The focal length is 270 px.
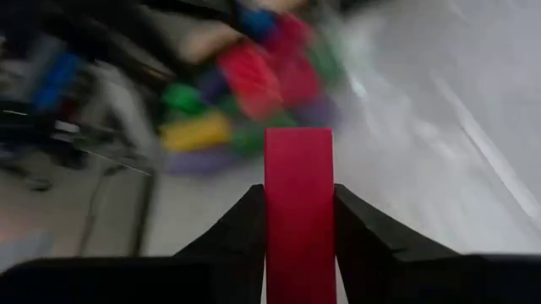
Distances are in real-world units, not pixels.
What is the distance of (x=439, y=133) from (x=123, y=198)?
1.205ft

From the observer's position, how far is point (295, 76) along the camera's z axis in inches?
9.76

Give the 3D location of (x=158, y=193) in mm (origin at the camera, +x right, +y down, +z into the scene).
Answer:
(-134, 51, 328)

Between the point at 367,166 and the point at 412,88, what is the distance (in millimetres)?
80

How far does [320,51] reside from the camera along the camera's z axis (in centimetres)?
27.4

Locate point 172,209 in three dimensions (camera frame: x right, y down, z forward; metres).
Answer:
(-0.108, 0.064, 0.302)

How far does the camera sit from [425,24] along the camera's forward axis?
25.7cm

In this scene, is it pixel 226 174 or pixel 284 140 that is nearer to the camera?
pixel 284 140

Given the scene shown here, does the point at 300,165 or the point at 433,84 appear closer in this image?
the point at 300,165

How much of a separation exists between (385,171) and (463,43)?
0.131 meters

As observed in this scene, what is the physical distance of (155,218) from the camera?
1.011ft

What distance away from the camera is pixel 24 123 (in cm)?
42.7

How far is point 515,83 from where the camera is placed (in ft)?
0.628

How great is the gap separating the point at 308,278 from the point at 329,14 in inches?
12.34

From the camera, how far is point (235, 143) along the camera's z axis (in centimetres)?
25.8

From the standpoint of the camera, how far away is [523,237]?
14.9cm

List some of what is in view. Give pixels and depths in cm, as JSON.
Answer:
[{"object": "long red block", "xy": [300, 212], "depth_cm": 9.5}]

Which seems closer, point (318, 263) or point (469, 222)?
point (318, 263)
